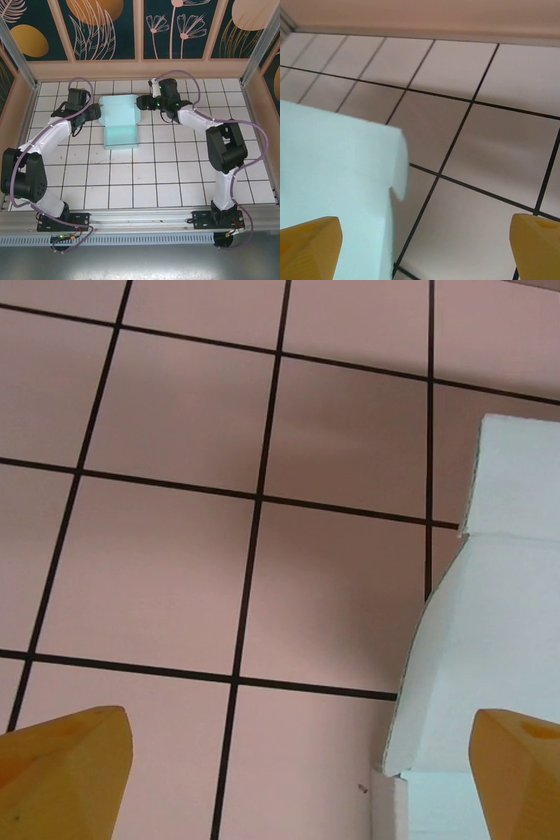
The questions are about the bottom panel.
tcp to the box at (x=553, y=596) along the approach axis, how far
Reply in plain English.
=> 7.7 centimetres more.
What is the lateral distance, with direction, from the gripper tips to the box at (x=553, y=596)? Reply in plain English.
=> About 9.3 centimetres to the right.
